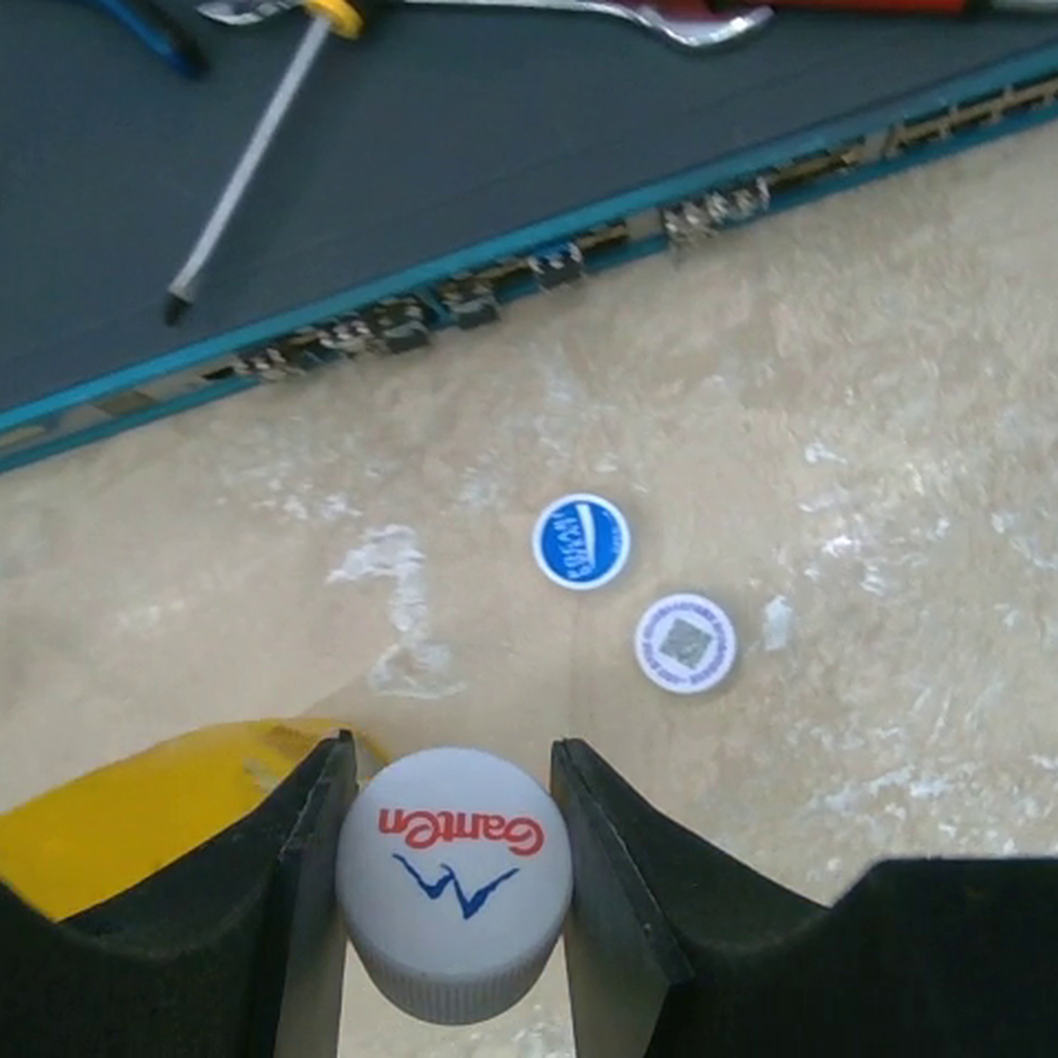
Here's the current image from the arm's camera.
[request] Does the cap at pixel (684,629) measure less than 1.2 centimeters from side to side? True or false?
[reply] False
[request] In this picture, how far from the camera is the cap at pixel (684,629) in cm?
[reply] 27.7
